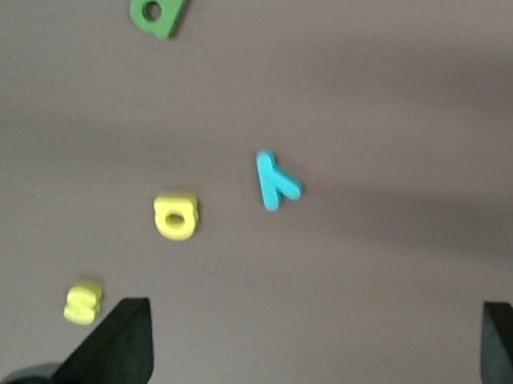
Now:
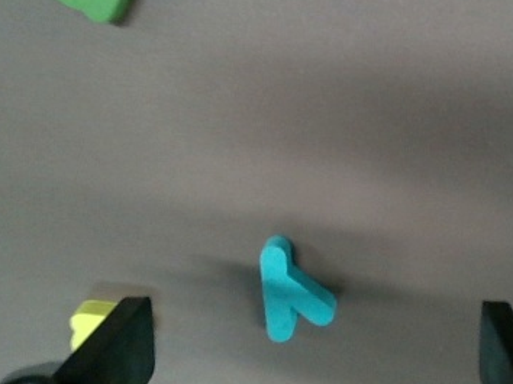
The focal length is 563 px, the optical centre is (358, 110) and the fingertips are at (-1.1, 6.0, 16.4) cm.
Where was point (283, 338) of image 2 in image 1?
[273, 209]
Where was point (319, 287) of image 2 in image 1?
[292, 178]
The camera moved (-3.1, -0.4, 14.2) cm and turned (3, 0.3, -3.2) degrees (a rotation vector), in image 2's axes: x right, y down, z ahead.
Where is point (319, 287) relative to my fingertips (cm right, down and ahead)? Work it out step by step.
Match in image 1: (292, 178)
Lens distortion: small
With the camera's turn undone = (292, 178) rotated by (-3, -0.3, 3.2) degrees = (284, 204)
Shift in y = 204 − 287 = -83 px
Pixels from centre = 204 − 110 = 94 px
Depth = (focal length × move down − pixels from centre × move ahead) ÷ shift = (563 × (-0.4) − 94 × 14.2) ÷ (-83) = (-225.2 − 1334.8) ÷ (-83) = -1560 ÷ (-83) = 18.8 cm
Right of the camera = (x − centre x) × depth ÷ focal length = (319 − 358) × 18.8 ÷ 563 = -1.3 cm
Down from the camera = (y − centre y) × depth ÷ focal length = (287 − 110) × 18.8 ÷ 563 = 5.9 cm
Offset = (right, down, depth) − fingertips = (-1.3, 5.9, 18.8) − (-1.1, 6.0, 16.4) = (-0.2, -0.1, 2.4) cm
Would closing now pinch that exact spot? no
